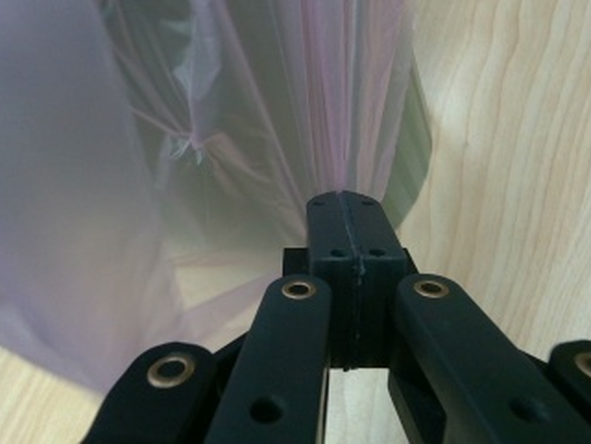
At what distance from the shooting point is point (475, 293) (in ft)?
0.62

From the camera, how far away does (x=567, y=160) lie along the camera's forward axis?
0.619ft

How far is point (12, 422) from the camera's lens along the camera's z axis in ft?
1.09

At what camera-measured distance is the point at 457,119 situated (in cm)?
22.7

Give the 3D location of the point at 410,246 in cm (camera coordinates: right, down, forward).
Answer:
(6.2, 1.3, 21.4)

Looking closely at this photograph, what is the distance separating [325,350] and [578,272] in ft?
0.53

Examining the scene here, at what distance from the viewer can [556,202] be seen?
185mm

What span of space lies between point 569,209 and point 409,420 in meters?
0.16

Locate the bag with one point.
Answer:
[194,139]

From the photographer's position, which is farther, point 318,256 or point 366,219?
point 366,219

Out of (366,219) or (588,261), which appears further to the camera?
(588,261)

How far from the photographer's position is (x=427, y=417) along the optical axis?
67mm

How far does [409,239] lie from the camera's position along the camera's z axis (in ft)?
0.71

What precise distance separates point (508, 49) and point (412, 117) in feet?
0.21

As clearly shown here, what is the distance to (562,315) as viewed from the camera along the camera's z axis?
16.8cm

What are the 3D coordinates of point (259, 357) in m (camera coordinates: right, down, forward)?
(-0.005, 0.020, 0.059)

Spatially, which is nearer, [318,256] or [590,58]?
[318,256]

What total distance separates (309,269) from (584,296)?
14.2cm
